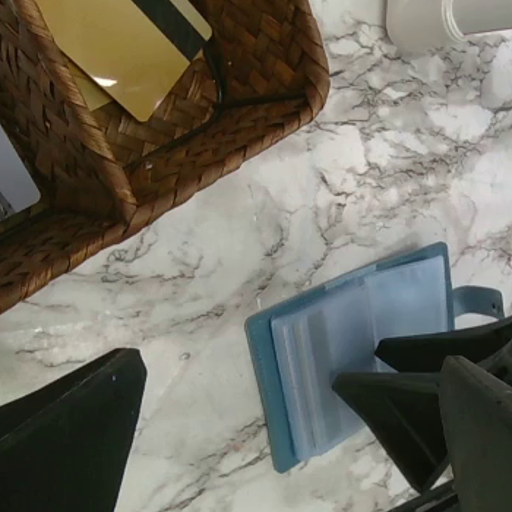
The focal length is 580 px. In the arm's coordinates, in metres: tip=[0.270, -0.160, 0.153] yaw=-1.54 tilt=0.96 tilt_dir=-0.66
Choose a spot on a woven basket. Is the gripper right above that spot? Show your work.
Woven basket: pixel (205, 145)
Where the gripper would land: (82, 296)
Error right in the picture ≈ 0.037 m
Error up in the picture ≈ 0.063 m
Picture right, in the arm's axes = (cos(yaw), sin(yaw)) = (cos(-1.54), sin(-1.54)) = (0.031, -1.000)
Picture up, in the arm's axes = (-sin(yaw), cos(yaw)) = (1.000, 0.031)
Move = error right · picture right + error up · picture up = 0.037 · (0.031, -1.000) + 0.063 · (1.000, 0.031) = (0.064, -0.035) m
Goal = tip + move = (0.270, -0.160) + (0.064, -0.035) = (0.334, -0.195) m
Length of the move = √(0.064² + (-0.035)²) = 0.073 m
Lined up (within 0.02 m)? 0.073 ≥ 0.02, so no
